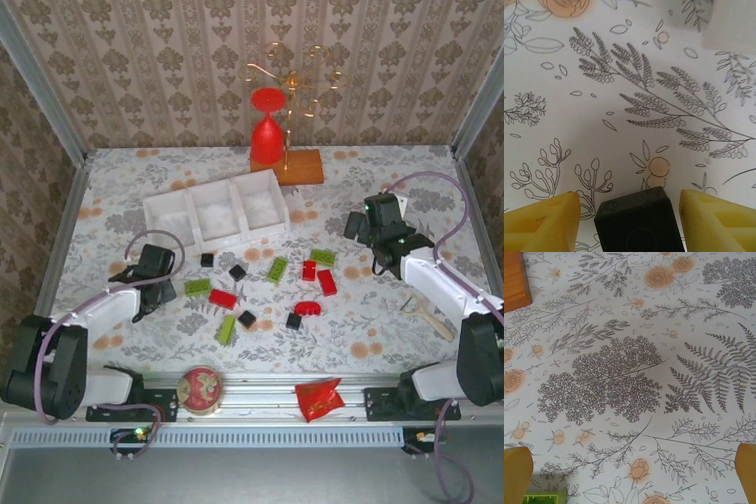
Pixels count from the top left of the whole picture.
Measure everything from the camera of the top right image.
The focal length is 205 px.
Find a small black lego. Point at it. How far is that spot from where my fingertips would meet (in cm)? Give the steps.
Where the fingertips would meet: at (629, 201), depth ≈ 9.4 cm
Small black lego: at (637, 221), depth ≈ 8.5 cm
Ahead = object depth - fingertip depth = 8.5 - 9.4 = -0.9 cm
Right of the fingertips ≈ 0.3 cm
Down from the fingertips ≈ 0.5 cm
Distance = sqrt(ahead^2 + right^2 + down^2) = sqrt((-0.9)^2 + 0.3^2 + 0.5^2) = 1.1 cm
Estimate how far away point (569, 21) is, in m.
0.108
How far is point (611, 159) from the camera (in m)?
0.106
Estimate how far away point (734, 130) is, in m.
0.105
